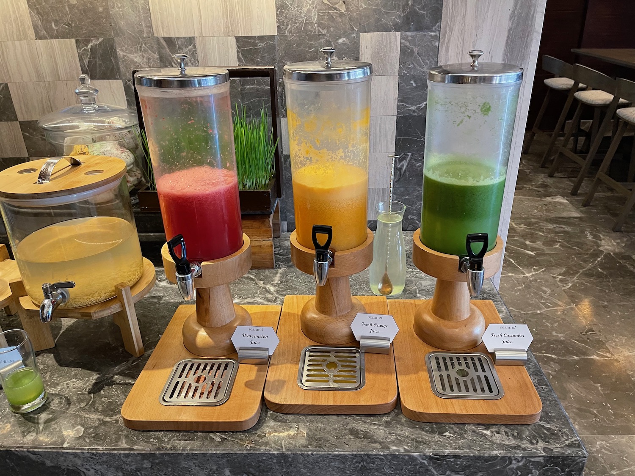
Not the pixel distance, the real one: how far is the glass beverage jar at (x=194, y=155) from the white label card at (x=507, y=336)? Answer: A straight line from the glass beverage jar at (x=194, y=155) to the white label card at (x=507, y=336) would be 0.67 m long.
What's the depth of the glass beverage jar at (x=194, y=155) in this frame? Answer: The glass beverage jar at (x=194, y=155) has a depth from the camera of 1.12 m.
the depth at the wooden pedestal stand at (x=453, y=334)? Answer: The camera sees the wooden pedestal stand at (x=453, y=334) at a depth of 1.24 m.
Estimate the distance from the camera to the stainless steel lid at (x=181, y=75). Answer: By my estimate, the stainless steel lid at (x=181, y=75) is 1.05 m from the camera.
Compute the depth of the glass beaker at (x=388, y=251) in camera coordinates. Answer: The depth of the glass beaker at (x=388, y=251) is 1.46 m.
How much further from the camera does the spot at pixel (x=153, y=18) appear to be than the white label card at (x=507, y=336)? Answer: The spot at pixel (x=153, y=18) sits deeper in the scene than the white label card at (x=507, y=336), by 0.36 m.
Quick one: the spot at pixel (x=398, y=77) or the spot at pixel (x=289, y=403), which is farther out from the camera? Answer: Between the spot at pixel (x=289, y=403) and the spot at pixel (x=398, y=77), the one lying at greater depth is the spot at pixel (x=398, y=77).
